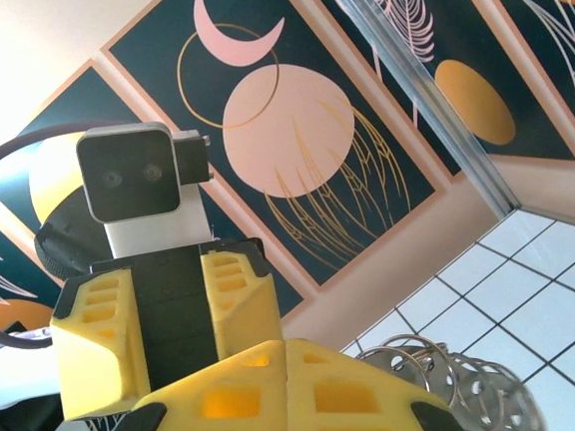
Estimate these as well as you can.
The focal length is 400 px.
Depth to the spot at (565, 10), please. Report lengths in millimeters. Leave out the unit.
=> 400
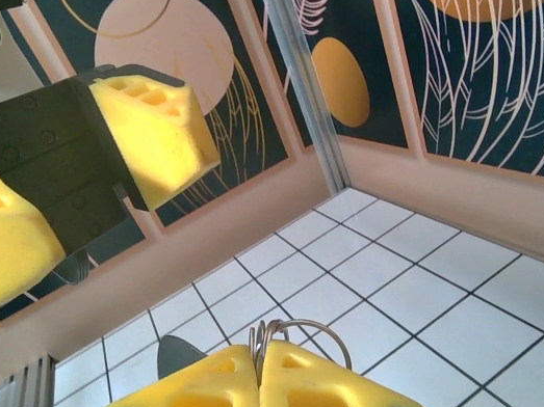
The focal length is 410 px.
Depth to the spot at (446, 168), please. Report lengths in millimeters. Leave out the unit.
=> 667
